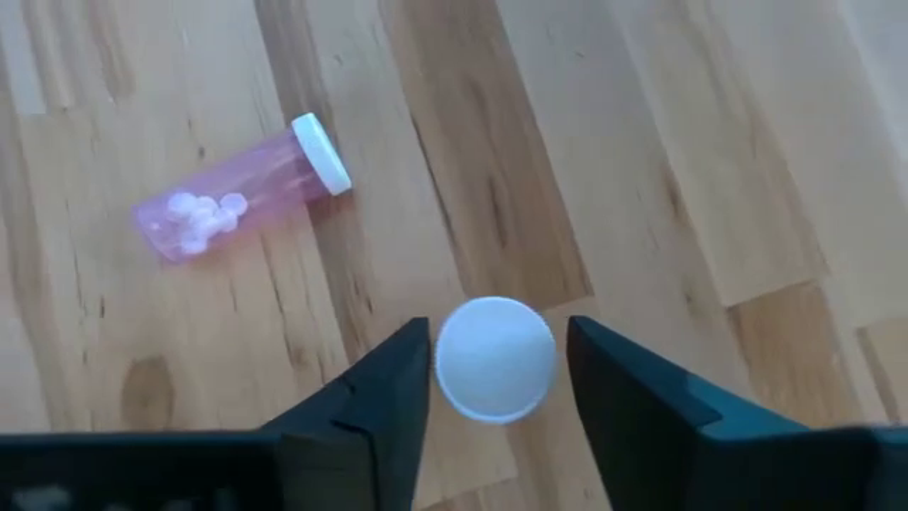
Input: Taking the camera as the origin, where is the pink bottle? Express it as x, y, z in inches along x right, y down, z forward.
Output: [-2.4, -1.2, 6.3]
